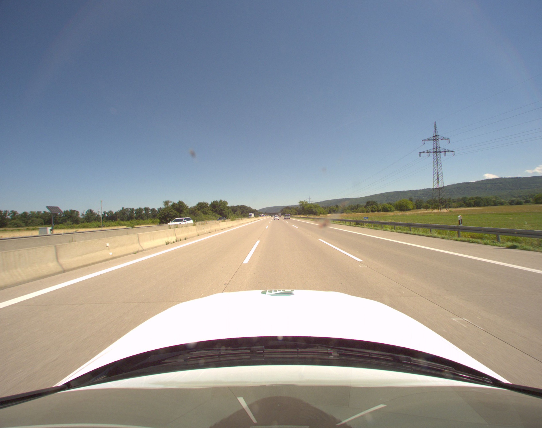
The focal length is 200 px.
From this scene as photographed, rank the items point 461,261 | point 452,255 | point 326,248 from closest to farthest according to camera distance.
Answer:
point 461,261 < point 452,255 < point 326,248

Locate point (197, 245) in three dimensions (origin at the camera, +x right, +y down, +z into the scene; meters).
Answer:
(-4.10, 1.73, 10.81)

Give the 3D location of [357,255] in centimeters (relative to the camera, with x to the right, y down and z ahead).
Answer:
(303, 155, 748)

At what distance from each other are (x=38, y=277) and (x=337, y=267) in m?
7.89

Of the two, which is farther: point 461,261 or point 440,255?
point 440,255

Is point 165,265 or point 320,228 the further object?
point 320,228

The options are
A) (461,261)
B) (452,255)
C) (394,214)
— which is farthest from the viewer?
(394,214)

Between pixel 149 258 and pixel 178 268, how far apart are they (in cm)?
231

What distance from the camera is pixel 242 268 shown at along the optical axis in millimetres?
5924

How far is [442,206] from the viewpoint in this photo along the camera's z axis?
250 feet

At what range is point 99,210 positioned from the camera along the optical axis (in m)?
31.8

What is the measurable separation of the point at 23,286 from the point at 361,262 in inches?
342

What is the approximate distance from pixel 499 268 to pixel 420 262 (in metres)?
1.68

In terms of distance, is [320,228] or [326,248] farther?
[320,228]

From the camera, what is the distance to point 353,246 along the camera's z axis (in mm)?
9349

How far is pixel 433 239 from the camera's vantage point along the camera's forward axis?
1136 centimetres

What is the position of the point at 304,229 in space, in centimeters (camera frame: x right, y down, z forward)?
(317, 169, 2138)

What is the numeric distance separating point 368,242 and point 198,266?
8.43 m

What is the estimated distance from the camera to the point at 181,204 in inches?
2845

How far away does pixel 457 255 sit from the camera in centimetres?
690

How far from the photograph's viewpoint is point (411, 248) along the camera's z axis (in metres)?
8.55

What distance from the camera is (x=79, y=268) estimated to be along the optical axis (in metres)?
6.31

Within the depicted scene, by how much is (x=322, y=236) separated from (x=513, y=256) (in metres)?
8.57
